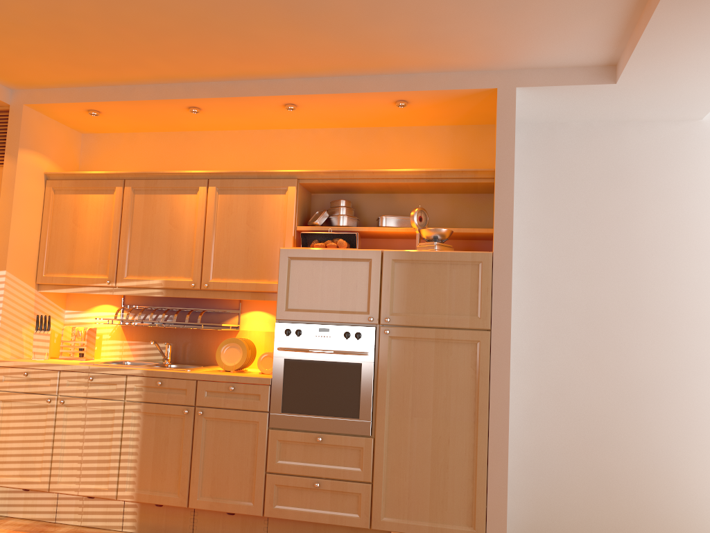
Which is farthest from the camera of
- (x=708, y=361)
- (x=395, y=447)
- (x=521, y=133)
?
(x=521, y=133)

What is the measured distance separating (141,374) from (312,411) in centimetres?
106

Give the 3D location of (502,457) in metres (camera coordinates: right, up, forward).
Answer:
(0.76, -0.98, 3.15)

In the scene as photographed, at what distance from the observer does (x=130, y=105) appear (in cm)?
391

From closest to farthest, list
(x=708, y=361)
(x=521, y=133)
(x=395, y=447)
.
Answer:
1. (x=395, y=447)
2. (x=708, y=361)
3. (x=521, y=133)

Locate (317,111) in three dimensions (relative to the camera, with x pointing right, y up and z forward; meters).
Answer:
(-0.23, 0.97, 3.86)

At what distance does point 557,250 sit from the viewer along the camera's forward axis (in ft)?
12.4

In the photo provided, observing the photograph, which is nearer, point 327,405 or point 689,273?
point 327,405

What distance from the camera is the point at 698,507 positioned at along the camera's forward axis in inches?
137

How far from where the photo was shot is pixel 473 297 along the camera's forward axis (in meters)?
3.28

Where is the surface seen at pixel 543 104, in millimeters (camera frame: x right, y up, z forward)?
(1097, 940, 3571)

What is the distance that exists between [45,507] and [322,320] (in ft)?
6.87

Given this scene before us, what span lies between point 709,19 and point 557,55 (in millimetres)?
750

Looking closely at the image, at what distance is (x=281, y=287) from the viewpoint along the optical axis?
350cm

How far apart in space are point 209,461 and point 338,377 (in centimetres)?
89

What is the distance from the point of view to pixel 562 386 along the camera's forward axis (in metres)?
3.70

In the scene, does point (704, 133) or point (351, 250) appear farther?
point (704, 133)

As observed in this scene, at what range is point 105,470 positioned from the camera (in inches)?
142

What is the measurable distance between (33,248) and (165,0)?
7.01 ft

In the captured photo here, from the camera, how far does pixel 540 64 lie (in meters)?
3.28

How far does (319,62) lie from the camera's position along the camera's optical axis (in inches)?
133

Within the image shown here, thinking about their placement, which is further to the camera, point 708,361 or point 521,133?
point 521,133

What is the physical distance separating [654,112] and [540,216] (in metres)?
0.88
